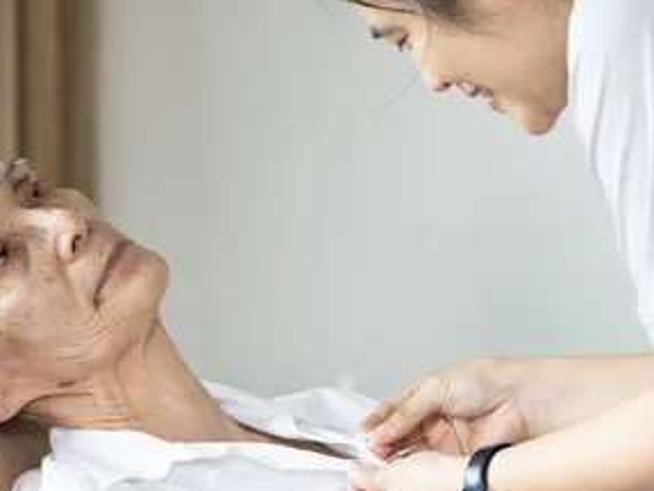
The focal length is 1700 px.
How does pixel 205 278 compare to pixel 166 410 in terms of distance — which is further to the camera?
pixel 205 278

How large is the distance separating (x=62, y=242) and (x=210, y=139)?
1.56 meters

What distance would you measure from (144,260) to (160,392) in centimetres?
15

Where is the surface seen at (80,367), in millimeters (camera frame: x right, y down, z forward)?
(-267, 132, 1849)

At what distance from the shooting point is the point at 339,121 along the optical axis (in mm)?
3312

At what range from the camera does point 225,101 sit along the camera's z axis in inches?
132

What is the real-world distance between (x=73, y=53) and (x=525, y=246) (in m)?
0.99

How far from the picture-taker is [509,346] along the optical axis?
10.6 feet

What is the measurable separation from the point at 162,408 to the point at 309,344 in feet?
4.87

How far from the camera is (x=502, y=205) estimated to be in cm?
322

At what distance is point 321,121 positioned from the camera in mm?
3321

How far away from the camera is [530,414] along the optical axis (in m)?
1.86

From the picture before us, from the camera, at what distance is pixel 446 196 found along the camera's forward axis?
10.7ft

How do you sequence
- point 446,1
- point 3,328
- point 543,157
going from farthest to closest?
point 543,157, point 3,328, point 446,1

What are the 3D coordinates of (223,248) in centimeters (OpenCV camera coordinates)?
(-21, 1, 338)

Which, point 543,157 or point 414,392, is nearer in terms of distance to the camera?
point 414,392

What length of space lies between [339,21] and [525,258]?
583mm

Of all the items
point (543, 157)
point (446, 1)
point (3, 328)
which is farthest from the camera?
point (543, 157)

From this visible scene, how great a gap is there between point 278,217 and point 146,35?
446mm

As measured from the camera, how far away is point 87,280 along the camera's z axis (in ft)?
6.01

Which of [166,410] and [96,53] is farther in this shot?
[96,53]

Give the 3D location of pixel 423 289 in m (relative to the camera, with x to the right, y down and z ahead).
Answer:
(0.19, 0.09, 3.30)

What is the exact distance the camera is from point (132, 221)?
3.42 metres
